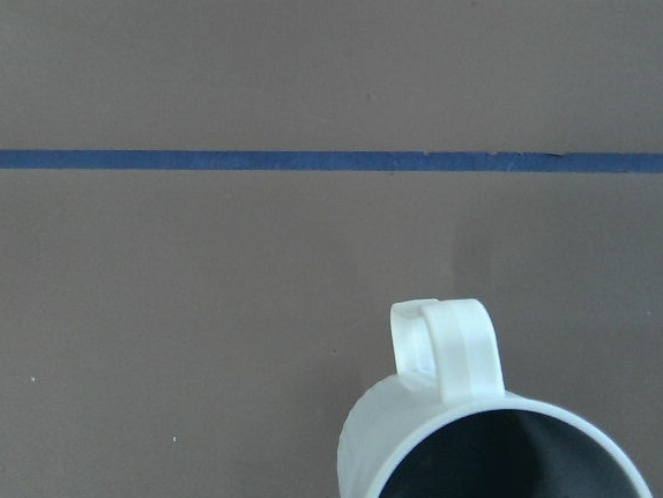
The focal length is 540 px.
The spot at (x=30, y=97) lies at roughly 276 millimeters from the camera.
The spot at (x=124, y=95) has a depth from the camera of 275 millimeters.
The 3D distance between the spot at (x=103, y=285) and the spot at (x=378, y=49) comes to 185 millimeters.
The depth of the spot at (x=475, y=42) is 274 millimeters.
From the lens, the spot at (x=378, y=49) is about 275 millimeters away.
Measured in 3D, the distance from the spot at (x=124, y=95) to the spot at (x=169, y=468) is 192 millimeters.
